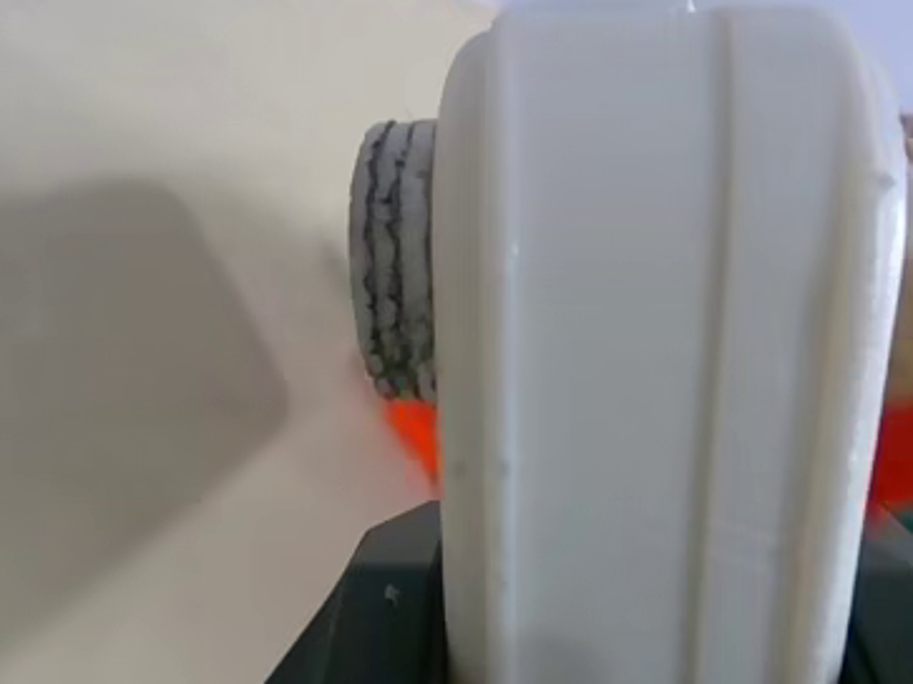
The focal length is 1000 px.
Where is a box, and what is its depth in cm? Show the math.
Location: (665, 489)
Endpoints: (443, 535), (858, 535)
Size in the image = 858 - 443 = 415 px
True size ~ 2.7 cm
Distance = focal length * true size / size in the image = 1000 * 2.7 / 415 = 6.5 cm
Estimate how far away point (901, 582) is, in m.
0.075
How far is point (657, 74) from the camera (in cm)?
6.4
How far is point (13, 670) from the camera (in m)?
0.211
